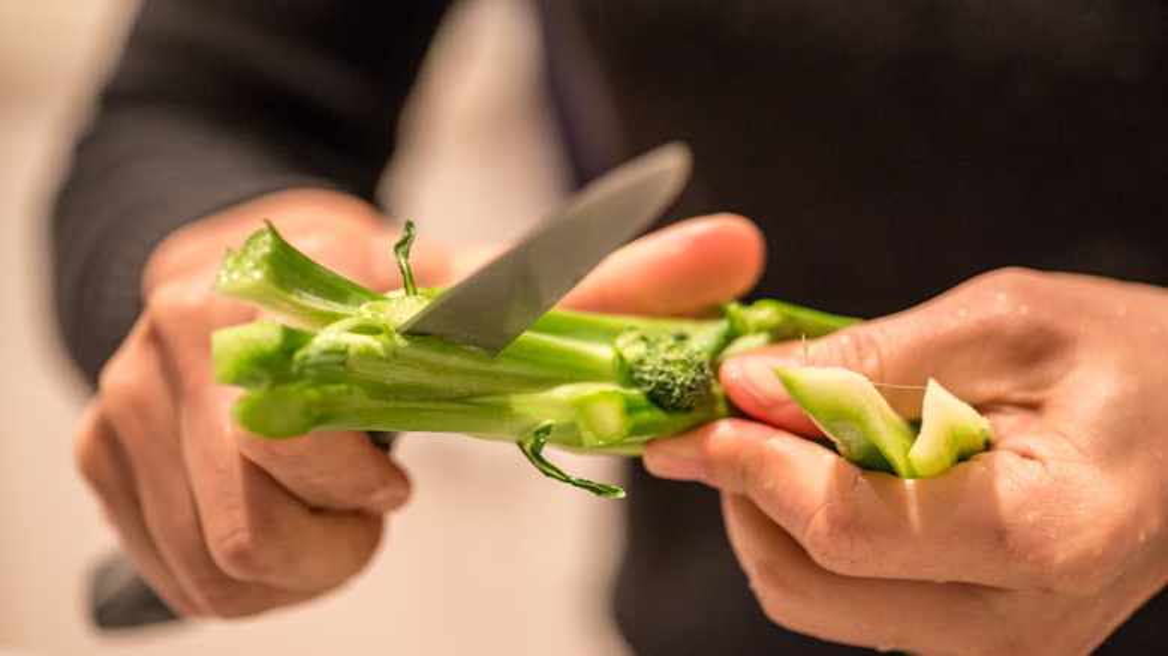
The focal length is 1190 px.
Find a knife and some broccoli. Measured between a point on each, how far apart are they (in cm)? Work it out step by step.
Knife: at (481, 313), depth ≈ 31.4 cm
Broccoli: at (467, 382), depth ≈ 33.3 cm
Offset across the image ≈ 2.0 cm
Depth offset = 33.3 - 31.4 = 1.9 cm
Straight-line distance = √(offset across the image² + depth offset²) = √(2.0² + 1.9²) = 2.8 cm
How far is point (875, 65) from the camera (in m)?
0.452
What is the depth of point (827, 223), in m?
0.497
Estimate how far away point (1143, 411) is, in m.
0.326
